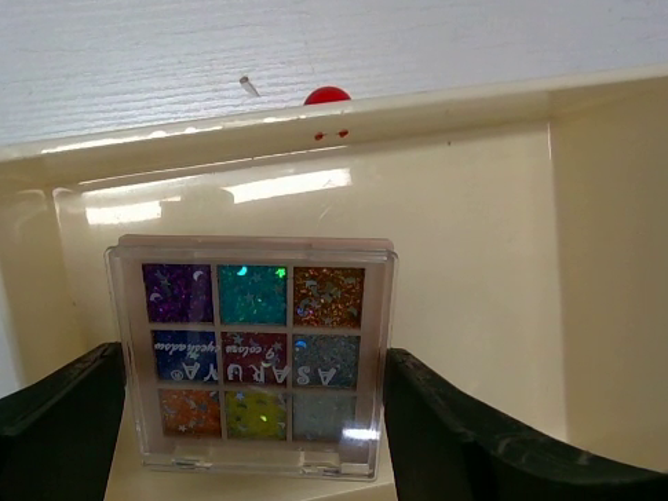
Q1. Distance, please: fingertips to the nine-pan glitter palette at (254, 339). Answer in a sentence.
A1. The separation between the fingertips and the nine-pan glitter palette at (254, 339) measures 1.0 cm.

